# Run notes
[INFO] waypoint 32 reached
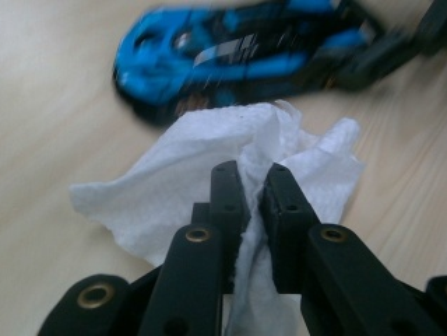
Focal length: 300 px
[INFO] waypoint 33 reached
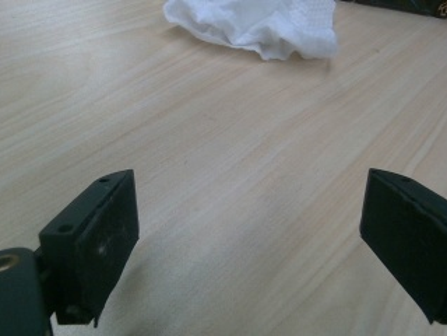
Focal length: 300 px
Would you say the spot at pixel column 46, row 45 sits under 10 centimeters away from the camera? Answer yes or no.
no

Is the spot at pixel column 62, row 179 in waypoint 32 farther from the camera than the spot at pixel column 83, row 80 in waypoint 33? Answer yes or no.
no

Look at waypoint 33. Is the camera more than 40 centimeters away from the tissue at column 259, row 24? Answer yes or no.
no

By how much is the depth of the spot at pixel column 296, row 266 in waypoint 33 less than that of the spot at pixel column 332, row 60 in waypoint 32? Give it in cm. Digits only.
4.3

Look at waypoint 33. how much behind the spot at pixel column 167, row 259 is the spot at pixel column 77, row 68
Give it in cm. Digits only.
4.8

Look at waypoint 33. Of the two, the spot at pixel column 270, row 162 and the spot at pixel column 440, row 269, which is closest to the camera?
spot at pixel column 440, row 269

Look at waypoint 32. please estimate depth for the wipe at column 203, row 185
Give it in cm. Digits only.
9.3

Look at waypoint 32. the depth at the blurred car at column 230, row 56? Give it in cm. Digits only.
15.3

